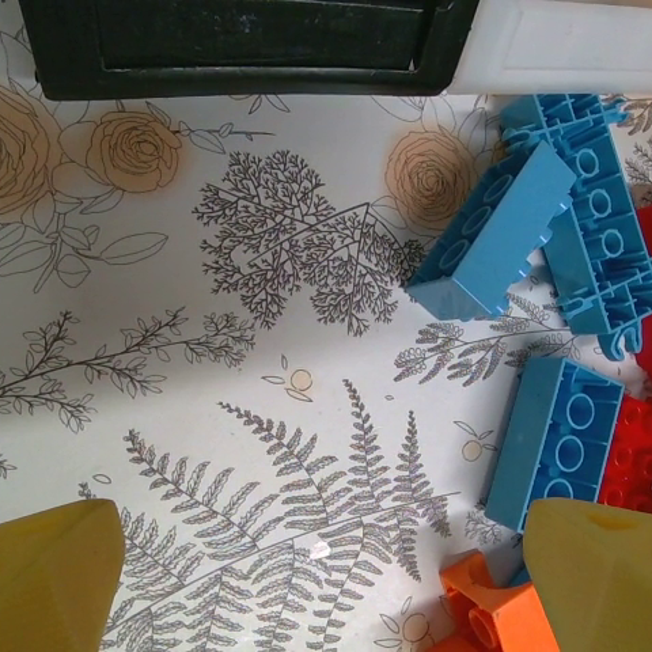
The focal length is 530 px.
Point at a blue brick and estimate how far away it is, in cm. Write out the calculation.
Position in the image: (567, 404)
Endpoints: (505, 435), (605, 462)
Span in pixels = √((605 − 505)² + (462 − 435)²) = 104 px
Physical span ≈ 3.6 cm
Depth = focal length × physical span ÷ span in pixels = 530 × 3.6 ÷ 104 = 18.3 cm
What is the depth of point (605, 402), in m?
0.20
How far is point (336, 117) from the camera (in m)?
0.19
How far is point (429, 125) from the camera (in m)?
0.20
